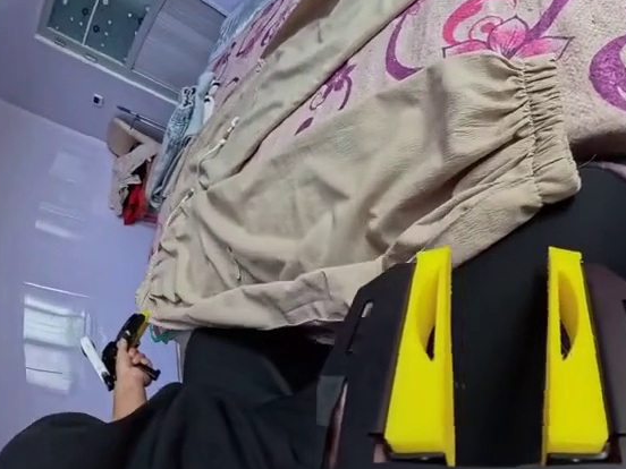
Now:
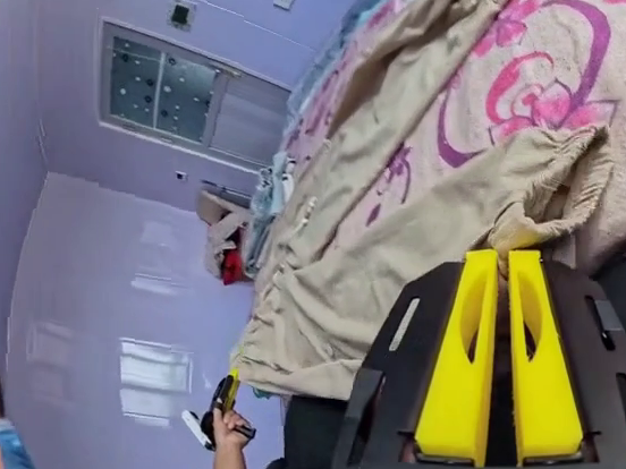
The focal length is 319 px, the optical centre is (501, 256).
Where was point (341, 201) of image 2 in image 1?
[269, 116]
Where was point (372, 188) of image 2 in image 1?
[305, 103]
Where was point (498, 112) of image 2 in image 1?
[454, 36]
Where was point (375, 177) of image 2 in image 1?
[311, 92]
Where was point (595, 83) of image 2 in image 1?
[553, 23]
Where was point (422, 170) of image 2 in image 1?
[365, 83]
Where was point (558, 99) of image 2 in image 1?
[515, 31]
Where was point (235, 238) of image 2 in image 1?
[141, 172]
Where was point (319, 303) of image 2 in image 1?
[229, 221]
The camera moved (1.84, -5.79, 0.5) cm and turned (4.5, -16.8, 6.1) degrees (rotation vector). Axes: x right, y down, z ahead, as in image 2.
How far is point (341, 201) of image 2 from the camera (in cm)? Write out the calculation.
In image 1: (269, 116)
Lens distortion: too large to triangulate
Estimated depth ≈ 50.9 cm
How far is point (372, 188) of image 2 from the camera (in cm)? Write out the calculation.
In image 1: (305, 103)
Lens distortion: too large to triangulate
Estimated depth ≈ 45.7 cm
